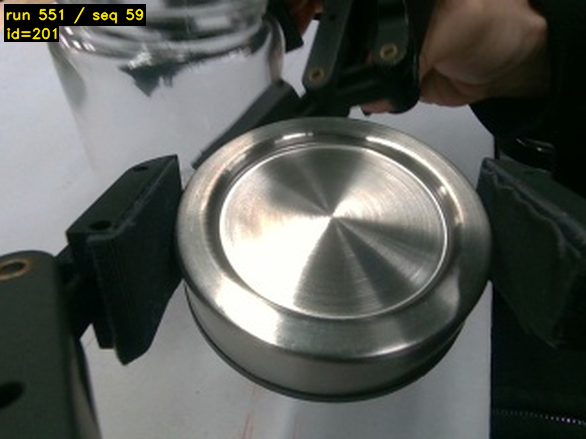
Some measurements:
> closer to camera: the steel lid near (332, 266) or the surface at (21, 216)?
steel lid near (332, 266)
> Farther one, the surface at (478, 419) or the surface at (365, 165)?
surface at (478, 419)
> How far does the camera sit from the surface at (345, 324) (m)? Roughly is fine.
0.08
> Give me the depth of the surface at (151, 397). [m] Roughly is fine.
0.19
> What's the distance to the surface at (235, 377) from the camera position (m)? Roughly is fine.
0.20
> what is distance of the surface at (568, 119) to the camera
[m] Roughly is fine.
0.22
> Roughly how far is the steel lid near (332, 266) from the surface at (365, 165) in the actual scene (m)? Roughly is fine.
0.03
